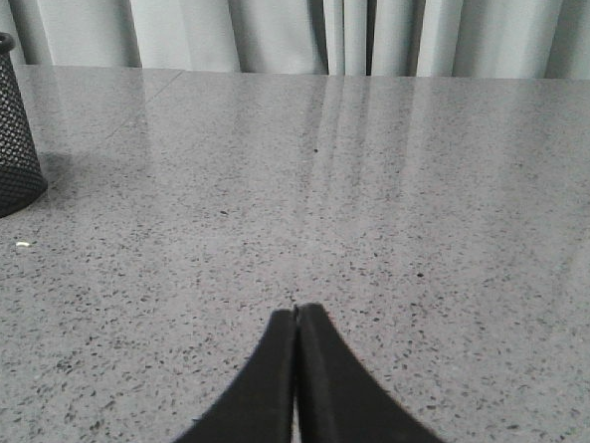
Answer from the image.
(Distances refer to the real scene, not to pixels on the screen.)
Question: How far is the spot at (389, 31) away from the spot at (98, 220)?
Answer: 44.1 cm

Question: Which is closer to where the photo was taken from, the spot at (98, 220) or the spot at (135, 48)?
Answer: The spot at (98, 220)

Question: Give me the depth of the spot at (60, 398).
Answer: 18.6 cm

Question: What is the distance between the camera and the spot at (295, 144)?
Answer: 40.8 cm

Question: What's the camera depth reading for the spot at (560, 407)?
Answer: 18.3 cm

